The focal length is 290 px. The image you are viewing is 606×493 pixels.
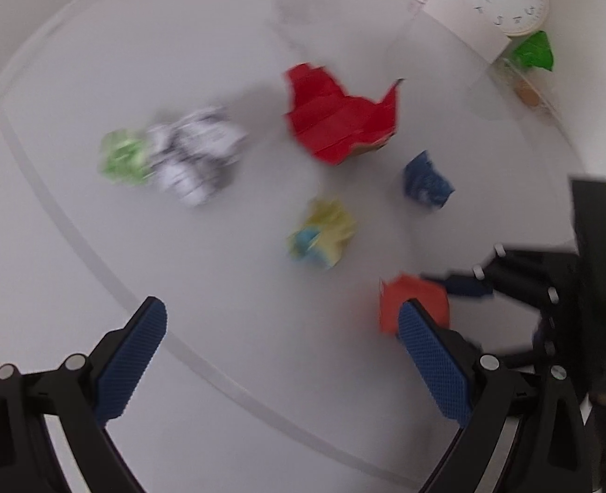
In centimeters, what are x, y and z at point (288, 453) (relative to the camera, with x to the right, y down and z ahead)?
(-0.7, 14.5, 16.3)

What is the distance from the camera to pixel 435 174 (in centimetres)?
22.1

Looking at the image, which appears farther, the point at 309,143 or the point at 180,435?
the point at 309,143

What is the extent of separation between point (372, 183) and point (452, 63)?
0.345m

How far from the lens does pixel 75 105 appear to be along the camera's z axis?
18.1 centimetres

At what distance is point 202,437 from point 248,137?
0.751ft

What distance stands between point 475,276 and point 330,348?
0.390 ft

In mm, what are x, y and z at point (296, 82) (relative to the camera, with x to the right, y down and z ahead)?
(-4, -123, 191)

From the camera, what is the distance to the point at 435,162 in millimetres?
271

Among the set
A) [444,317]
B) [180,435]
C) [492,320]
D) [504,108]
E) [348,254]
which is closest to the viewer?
[180,435]

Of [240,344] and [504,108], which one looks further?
[504,108]

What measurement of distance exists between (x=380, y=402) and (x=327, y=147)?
207 millimetres

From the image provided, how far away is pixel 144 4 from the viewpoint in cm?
23.5

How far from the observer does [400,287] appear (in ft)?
0.620

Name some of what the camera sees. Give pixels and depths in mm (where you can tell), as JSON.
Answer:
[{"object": "yellow ball", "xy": [324, 234], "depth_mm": 193}, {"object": "green wrapper", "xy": [534, 52]}, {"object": "round white table", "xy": [53, 275], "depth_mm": 148}]

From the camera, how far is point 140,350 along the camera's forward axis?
8.2 cm

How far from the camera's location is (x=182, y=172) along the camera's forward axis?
16.0 cm

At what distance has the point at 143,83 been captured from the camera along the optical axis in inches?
8.09
